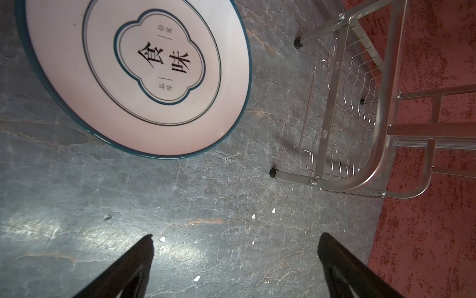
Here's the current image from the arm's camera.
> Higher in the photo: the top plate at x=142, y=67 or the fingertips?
the top plate at x=142, y=67
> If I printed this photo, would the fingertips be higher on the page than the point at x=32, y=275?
yes
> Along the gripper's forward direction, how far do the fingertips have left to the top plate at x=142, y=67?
119 mm
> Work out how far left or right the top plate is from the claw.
left by 93 mm
